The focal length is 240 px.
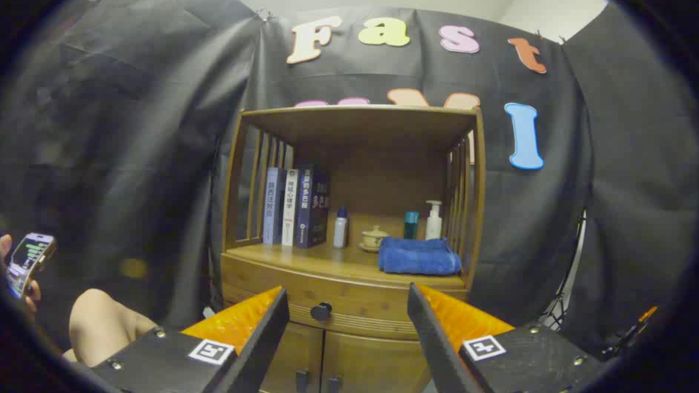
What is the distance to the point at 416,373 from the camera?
401 mm

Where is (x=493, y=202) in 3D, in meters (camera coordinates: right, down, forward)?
(0.518, 0.024, 0.768)

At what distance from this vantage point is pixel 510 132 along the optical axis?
757mm

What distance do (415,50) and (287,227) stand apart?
3.131ft

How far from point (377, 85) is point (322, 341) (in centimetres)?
98.3

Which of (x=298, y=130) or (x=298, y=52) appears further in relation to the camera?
(x=298, y=52)

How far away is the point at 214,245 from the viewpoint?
0.867m

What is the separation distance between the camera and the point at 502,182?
0.763 metres

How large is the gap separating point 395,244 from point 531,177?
64.6 cm

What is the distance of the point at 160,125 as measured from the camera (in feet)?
1.948

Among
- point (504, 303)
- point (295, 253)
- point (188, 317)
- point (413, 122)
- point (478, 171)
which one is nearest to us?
point (478, 171)

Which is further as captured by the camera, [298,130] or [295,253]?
[298,130]

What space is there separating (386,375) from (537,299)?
76.3 centimetres

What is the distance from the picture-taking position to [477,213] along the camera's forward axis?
40.8cm

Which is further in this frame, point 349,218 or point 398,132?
point 349,218

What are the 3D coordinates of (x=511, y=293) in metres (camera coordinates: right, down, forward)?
(0.638, 0.437, 0.731)

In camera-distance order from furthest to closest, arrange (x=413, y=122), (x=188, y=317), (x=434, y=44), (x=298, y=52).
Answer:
(x=298, y=52), (x=434, y=44), (x=188, y=317), (x=413, y=122)

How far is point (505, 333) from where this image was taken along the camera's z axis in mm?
68

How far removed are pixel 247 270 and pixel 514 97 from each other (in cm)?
115.4

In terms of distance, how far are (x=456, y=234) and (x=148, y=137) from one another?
0.964 m

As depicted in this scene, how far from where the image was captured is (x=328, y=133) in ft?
2.212

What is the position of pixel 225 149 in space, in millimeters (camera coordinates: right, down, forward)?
(-511, -223, 898)

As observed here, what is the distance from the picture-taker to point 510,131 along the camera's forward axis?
0.757m
